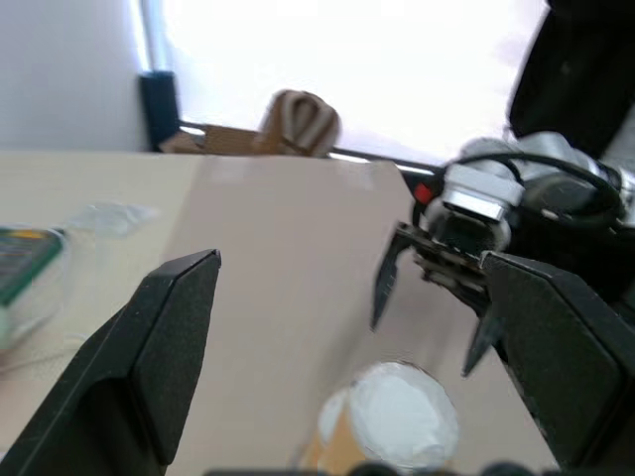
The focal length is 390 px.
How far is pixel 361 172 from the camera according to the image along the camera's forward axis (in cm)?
75.5

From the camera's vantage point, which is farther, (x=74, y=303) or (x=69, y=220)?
(x=69, y=220)

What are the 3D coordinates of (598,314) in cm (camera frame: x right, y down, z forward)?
(5.0, 1.3, 6.8)

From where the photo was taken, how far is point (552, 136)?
34.9 cm

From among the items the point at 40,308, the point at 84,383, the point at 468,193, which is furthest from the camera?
the point at 40,308

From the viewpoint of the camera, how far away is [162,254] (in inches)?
19.92

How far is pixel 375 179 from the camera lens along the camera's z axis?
2.405ft

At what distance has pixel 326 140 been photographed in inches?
45.23

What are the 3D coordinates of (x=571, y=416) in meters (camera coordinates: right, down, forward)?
(0.045, 0.031, 0.068)

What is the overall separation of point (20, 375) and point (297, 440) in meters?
0.258

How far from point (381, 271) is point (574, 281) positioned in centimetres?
21.1

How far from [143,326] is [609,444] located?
0.257 feet

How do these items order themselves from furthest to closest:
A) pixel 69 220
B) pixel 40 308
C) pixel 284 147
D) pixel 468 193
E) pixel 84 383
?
pixel 284 147, pixel 69 220, pixel 40 308, pixel 468 193, pixel 84 383

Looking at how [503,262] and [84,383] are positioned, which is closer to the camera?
[84,383]

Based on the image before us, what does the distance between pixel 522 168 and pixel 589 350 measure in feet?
0.892

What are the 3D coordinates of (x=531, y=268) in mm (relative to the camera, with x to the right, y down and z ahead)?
(46, 6, 84)

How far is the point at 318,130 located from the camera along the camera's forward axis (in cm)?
112.8

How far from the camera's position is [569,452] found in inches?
2.62

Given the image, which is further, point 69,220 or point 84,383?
point 69,220

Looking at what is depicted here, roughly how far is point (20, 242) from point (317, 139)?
2.664 ft

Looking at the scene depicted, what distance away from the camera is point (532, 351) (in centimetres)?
8.0

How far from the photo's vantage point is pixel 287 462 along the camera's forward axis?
29.3 centimetres
